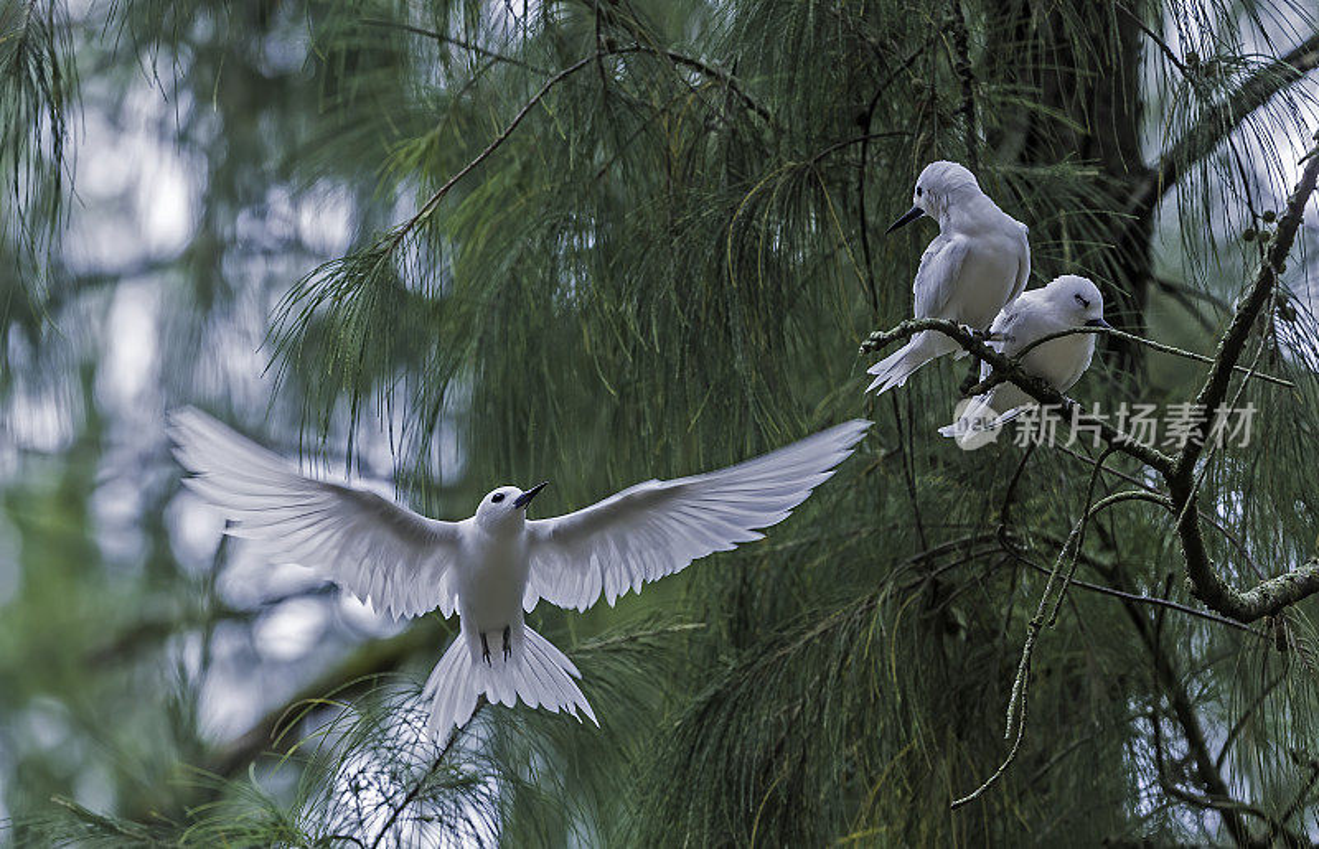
<question>Is the white tern with head turned seen at (497, 551) nearer the camera than the spot at (465, 137) is?</question>
<answer>Yes</answer>
<question>Quick one: depth of the spot at (755, 716)? [metres]</question>
<answer>Approx. 2.29 m</answer>
<question>What distance is the spot at (779, 225) from the camera at? [metres]</question>
<answer>Approx. 2.22 m</answer>
<question>Judge whether the spot at (419, 248) lies more than 5 m away from the camera.</question>
<answer>No</answer>
<question>distance from the white tern with head turned seen at (497, 551) to the spot at (755, 716)? [metres]</question>
<answer>Approx. 0.34 m</answer>
